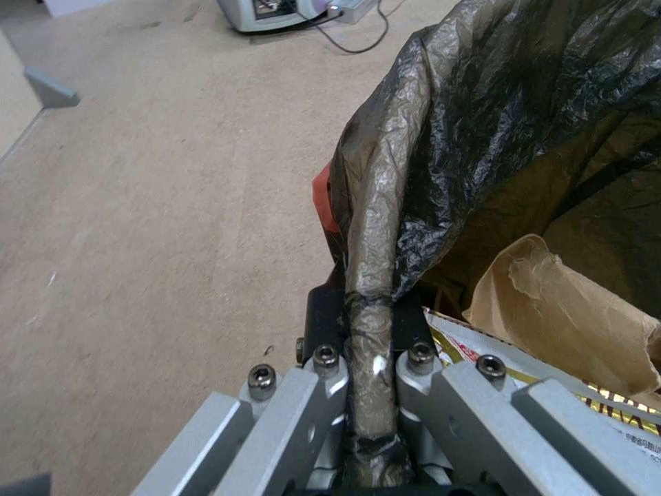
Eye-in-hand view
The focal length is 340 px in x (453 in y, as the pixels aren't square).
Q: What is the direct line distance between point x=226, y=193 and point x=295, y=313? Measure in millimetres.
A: roughly 344mm
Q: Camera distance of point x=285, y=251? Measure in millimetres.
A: roughly 726mm
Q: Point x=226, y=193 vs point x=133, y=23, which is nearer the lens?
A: point x=226, y=193
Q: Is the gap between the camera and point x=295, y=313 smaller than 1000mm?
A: yes
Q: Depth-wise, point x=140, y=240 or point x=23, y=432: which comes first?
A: point x=23, y=432
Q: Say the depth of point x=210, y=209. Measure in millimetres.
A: roughly 821mm
